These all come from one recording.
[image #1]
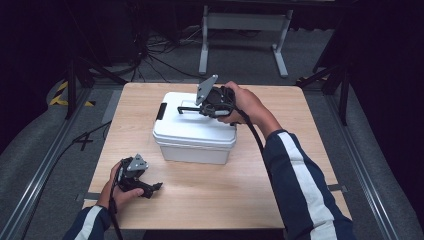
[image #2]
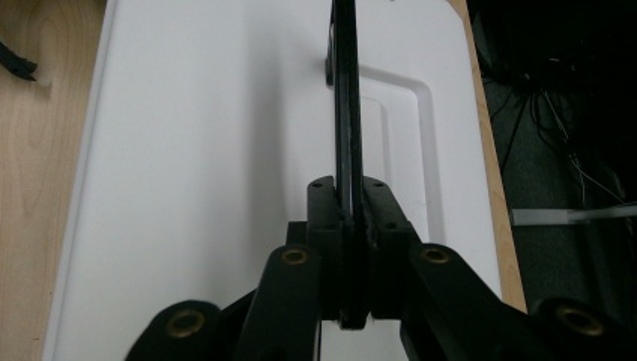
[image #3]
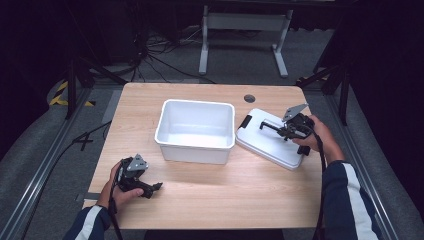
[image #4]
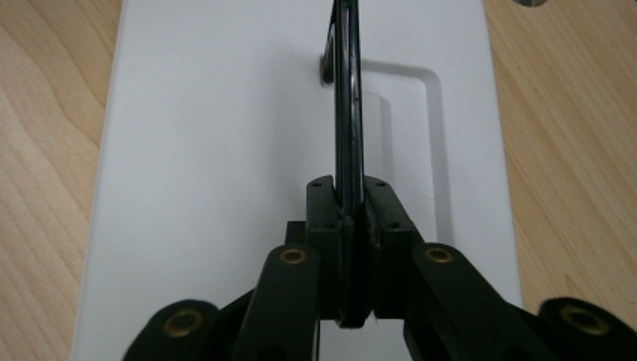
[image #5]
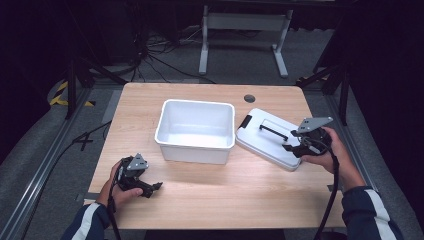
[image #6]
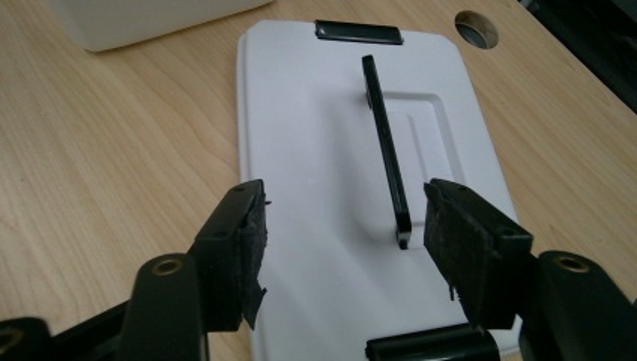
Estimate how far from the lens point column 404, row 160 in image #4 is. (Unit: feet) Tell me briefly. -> Somewhere near 0.5 feet.
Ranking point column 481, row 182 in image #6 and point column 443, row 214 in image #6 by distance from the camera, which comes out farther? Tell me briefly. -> Point column 481, row 182 in image #6 is deeper.
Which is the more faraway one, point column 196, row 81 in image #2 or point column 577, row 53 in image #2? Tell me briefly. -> Point column 577, row 53 in image #2 is more distant.
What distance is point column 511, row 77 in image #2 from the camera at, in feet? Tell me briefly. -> I'd estimate 4.9 feet.
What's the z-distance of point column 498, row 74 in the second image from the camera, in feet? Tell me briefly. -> I'd say 4.9 feet.
